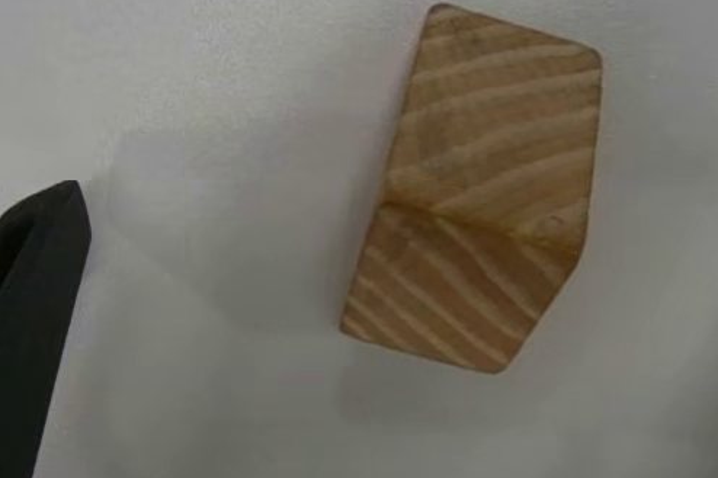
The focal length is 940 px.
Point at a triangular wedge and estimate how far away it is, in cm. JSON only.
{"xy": [478, 188], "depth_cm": 10.9}
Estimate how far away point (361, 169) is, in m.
0.130
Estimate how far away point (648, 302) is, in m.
0.133
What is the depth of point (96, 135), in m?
0.130
